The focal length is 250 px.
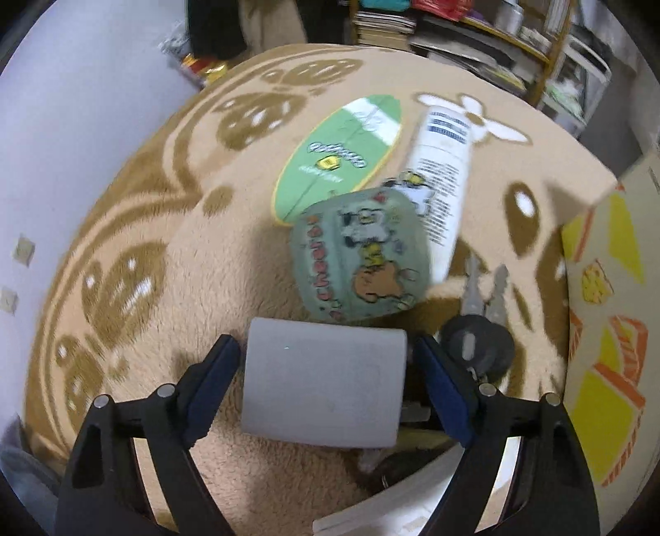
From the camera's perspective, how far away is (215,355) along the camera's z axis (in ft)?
0.297

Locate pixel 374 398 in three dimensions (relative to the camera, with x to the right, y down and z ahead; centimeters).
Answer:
(1.8, 4.8, 8.5)

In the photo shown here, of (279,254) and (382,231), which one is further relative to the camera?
(279,254)

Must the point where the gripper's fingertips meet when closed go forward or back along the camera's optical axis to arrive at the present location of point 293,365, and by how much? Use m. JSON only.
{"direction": "back", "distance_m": 0.040}

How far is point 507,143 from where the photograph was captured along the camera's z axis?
16.1 centimetres

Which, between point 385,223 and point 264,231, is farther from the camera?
point 264,231

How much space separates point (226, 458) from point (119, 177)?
0.942 feet

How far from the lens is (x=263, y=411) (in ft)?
0.279

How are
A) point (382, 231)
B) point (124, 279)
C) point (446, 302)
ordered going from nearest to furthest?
point (382, 231)
point (446, 302)
point (124, 279)

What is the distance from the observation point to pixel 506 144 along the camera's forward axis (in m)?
0.161

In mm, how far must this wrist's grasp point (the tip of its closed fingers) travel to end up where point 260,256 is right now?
55

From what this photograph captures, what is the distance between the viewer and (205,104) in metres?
0.228

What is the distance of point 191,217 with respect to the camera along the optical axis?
151 mm

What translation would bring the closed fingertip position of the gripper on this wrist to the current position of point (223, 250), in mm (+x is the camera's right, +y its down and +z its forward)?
(-58, -46, 7)

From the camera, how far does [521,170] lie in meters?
0.147

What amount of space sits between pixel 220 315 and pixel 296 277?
5.1cm

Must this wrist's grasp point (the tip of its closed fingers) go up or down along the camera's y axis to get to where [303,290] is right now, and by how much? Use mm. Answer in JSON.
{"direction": "up", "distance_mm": 26}

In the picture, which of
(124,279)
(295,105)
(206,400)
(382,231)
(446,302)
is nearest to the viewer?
(206,400)

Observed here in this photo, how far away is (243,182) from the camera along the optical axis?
0.509 ft

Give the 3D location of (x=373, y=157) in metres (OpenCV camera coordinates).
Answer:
(0.029, -0.068, 0.143)

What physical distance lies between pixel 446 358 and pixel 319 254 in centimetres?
6.6

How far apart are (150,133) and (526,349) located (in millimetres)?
1200

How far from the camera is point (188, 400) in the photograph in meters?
0.065

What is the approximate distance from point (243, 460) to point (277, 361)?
6.8 centimetres

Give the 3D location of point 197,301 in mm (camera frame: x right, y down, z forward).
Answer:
(-71, 18, 127)

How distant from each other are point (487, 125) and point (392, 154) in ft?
0.419
